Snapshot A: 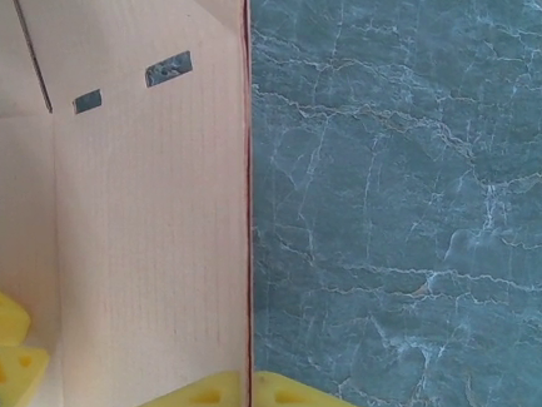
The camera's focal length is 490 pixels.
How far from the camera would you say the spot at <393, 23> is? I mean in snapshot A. Close to 0.201 m.
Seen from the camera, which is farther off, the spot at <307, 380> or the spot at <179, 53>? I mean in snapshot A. It would be the spot at <307, 380>.
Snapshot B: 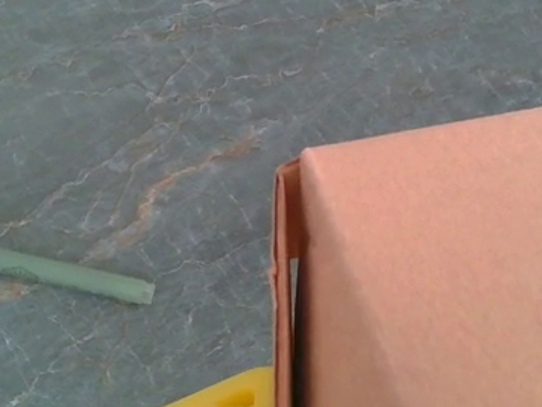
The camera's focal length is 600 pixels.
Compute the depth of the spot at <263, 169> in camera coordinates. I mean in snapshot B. Roughly 0.342 m from the viewpoint.
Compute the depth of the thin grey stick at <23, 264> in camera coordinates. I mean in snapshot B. About 0.283 m from the camera.
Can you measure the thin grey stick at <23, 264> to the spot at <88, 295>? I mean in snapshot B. 0.033 m
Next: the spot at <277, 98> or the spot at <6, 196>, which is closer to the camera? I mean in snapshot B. Closer: the spot at <6, 196>
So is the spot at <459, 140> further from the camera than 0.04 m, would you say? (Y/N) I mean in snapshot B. Y.
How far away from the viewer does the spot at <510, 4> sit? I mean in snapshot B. 0.450 m.
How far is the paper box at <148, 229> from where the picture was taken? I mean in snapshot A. Approximately 0.150 m.
